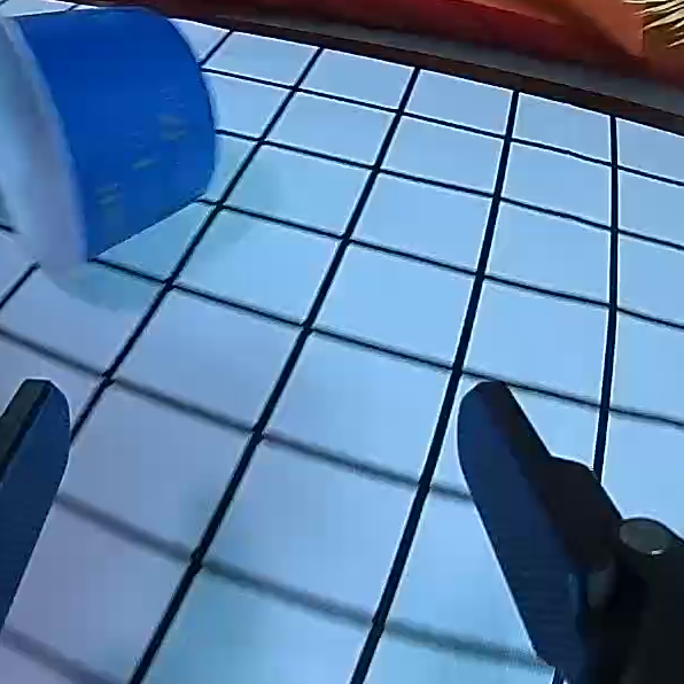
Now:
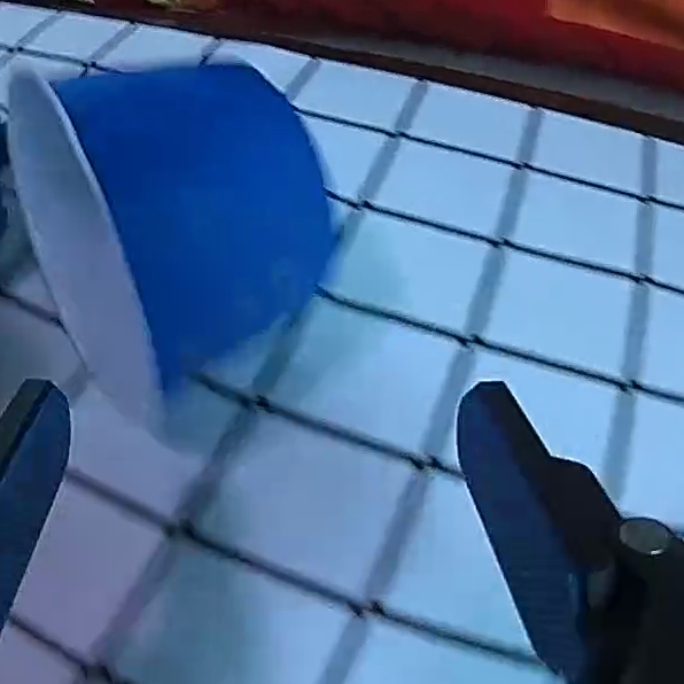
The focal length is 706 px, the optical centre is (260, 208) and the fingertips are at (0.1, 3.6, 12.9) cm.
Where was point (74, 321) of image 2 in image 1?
[23, 225]
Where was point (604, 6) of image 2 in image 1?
out of view
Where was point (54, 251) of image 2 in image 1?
[7, 170]
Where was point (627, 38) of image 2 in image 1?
[503, 12]
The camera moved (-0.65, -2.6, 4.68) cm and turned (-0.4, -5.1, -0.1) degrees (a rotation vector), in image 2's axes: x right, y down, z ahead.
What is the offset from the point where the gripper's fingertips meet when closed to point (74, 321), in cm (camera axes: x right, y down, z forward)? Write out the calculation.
In image 1: (23, 225)
Lens distortion: small
Without the rotation = (23, 225) rotated by (0.4, 5.1, 0.1) degrees = (91, 219)
Disparity in y = 219 − 321 = -102 px
Pixels from centre = 219 − 208 = 11 px
Depth = (focal length × move down − pixels from centre × move ahead) / disparity = (706 × (-2.6) − 11 × 4.68) / (-102) = (-1835.6 − 51.48) / (-102) = -1887.08 / (-102) = 18.5 cm
Right of the camera ≈ -5.0 cm
Down from the camera ≈ 3.1 cm
From the fingertips = (right, down, depth) − fingertips = (-5.0, 3.1, 18.5) − (0.1, 3.6, 12.9) = (-5.1, -0.5, 5.6) cm
If I closed now, would that point be between the fingertips? no
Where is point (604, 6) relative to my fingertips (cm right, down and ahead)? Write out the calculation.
In image 1: out of view, so can't triangulate
Depth ≈ 24.8 cm
Right of the camera ≈ 13.6 cm
Down from the camera ≈ -8.0 cm
From the fingertips = (right, down, depth) − fingertips = (13.6, -8.0, 24.8) − (0.1, 3.6, 12.9) = (13.5, -11.6, 11.9) cm
If I closed now, would that point be between the fingertips? no
